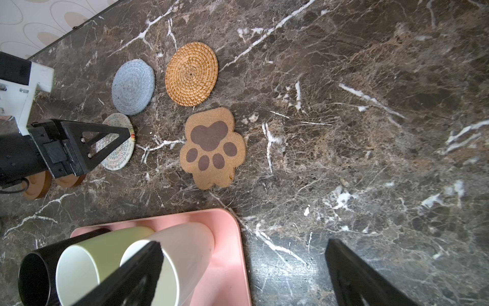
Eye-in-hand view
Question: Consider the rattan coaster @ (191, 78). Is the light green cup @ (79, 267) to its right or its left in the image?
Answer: left

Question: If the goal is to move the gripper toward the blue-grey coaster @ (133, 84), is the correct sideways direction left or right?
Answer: left

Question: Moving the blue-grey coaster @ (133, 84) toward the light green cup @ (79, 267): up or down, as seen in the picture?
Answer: down

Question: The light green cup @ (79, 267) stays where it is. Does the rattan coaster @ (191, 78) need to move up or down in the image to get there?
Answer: down

